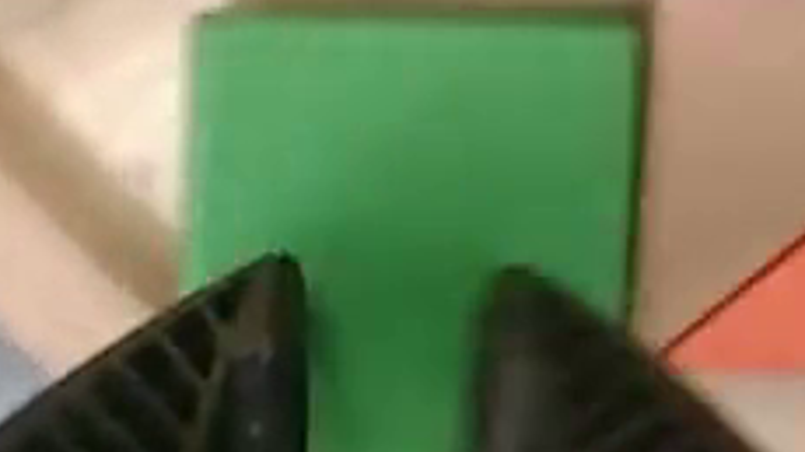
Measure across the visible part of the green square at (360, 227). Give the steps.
Real span: about 3.8 cm
Edge pixels: (183, 224), (634, 234)
Span in the image = sqrt((634 - 183)^2 + (234 - 224)^2) = 451 px
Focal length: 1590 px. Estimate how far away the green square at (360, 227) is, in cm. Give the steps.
Depth = focal length * real span / span in the image = 1590 * 3.8 / 451 = 13.4 cm
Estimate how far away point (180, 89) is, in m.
0.137
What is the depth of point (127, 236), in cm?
13.9
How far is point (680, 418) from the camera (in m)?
0.107
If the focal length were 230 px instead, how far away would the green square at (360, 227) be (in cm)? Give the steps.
Depth = focal length * real span / span in the image = 230 * 3.8 / 451 = 1.9 cm
